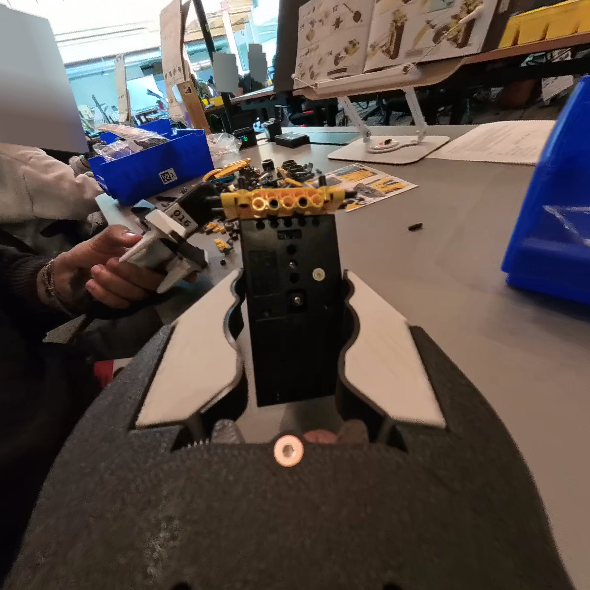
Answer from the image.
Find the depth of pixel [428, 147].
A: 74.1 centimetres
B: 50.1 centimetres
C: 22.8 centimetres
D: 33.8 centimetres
B
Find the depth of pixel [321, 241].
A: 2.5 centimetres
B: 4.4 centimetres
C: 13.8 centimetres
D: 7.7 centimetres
C
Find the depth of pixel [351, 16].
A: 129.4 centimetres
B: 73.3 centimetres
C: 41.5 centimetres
C
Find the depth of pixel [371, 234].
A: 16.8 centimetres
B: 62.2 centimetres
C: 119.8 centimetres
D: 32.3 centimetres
D
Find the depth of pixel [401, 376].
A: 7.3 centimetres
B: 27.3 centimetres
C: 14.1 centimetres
A
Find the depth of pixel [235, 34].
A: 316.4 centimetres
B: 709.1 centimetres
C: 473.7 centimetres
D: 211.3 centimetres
C
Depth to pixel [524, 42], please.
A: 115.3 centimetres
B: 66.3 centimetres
A
